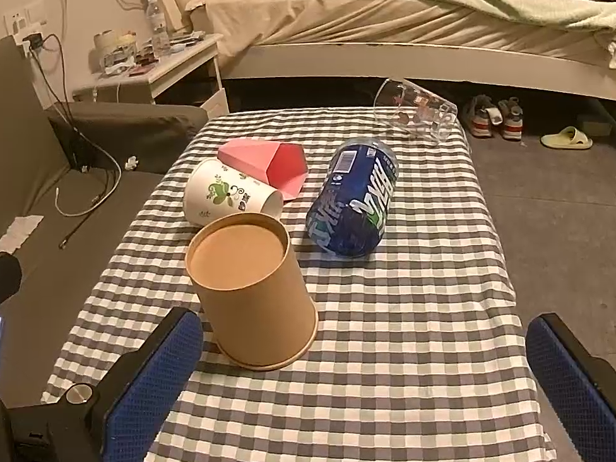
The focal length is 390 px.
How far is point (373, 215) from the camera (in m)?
0.321
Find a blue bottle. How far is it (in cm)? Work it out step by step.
Position in the image: (346, 219)
Edge pixels: (324, 183), (387, 211)
Size in the image = sqrt((387 - 324)**2 + (211 - 183)**2) = 69 px
Physical size ~ 5.9 cm
Depth = focal length * physical size / size in the image = 390 * 5.9 / 69 = 33.3 cm
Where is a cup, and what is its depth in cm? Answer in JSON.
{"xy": [216, 190], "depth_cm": 34.4}
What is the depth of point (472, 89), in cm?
162.7
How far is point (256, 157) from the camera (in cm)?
39.3
